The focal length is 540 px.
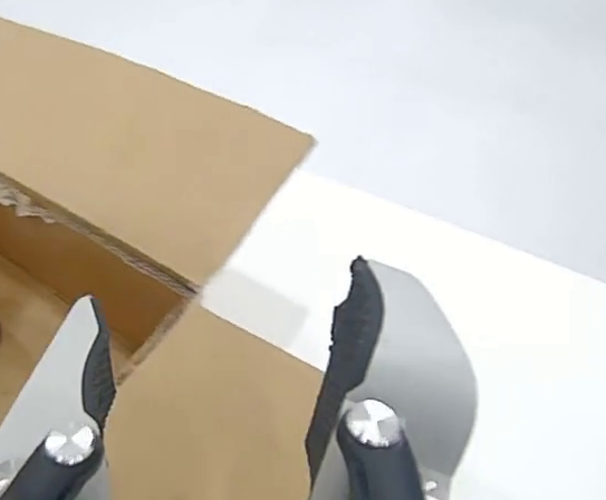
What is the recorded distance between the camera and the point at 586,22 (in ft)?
5.894

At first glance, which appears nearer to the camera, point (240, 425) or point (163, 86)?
point (240, 425)

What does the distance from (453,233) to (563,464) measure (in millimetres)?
207

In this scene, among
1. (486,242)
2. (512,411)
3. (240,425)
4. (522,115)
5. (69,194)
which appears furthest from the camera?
(522,115)

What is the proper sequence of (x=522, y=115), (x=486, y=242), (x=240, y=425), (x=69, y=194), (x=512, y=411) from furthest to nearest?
1. (x=522, y=115)
2. (x=486, y=242)
3. (x=512, y=411)
4. (x=69, y=194)
5. (x=240, y=425)

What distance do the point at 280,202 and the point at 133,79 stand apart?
0.203 meters

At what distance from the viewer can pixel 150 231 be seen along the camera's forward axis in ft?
0.990

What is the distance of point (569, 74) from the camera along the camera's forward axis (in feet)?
5.417

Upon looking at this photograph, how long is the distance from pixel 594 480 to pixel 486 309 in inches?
5.70

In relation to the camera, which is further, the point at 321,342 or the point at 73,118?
the point at 321,342

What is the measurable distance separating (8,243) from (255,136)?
253mm

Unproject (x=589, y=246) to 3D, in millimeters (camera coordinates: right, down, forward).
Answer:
(609, -5, 1289)

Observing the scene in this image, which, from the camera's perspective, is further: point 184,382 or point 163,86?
point 163,86

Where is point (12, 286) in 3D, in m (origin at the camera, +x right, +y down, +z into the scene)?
(-0.276, 0.032, 0.459)

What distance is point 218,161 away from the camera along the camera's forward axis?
0.328 meters

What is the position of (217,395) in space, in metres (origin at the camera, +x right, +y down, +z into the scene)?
(-0.043, 0.069, 0.244)

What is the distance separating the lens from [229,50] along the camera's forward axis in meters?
1.720

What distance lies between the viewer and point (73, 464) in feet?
0.252

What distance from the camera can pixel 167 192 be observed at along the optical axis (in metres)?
0.316

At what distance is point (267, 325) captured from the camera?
45.4 centimetres

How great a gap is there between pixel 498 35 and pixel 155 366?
1.773m

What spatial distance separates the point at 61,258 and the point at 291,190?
244mm

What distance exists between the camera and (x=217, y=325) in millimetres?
269
